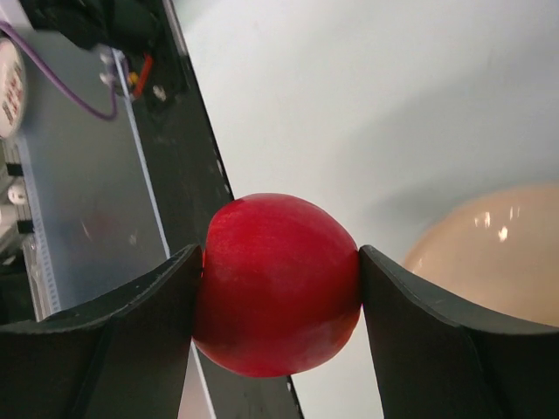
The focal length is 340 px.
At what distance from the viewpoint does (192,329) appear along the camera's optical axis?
0.125 metres

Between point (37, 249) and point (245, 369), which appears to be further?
point (37, 249)

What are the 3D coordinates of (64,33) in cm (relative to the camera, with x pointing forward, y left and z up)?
(35.8, 22.5, 18.1)

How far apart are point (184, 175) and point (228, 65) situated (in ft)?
0.442

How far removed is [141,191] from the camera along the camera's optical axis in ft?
1.519

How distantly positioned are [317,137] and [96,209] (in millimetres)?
400

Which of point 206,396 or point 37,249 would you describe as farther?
point 37,249

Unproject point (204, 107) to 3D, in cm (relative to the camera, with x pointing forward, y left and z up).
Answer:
(39.2, 8.6, 11.4)

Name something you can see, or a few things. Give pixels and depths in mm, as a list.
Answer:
- red apple (278, 284): 115 mm

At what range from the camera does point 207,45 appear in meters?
0.386

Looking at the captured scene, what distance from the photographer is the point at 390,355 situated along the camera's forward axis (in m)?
0.100

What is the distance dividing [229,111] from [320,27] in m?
0.125

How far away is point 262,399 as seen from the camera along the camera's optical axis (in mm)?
353

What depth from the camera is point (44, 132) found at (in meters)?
0.650

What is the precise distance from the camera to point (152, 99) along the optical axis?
1.446ft

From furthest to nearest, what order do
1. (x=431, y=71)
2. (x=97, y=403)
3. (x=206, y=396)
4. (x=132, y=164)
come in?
(x=132, y=164) → (x=206, y=396) → (x=431, y=71) → (x=97, y=403)

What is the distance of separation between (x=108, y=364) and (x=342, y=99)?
10.80 inches

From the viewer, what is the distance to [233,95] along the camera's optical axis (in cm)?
36.6
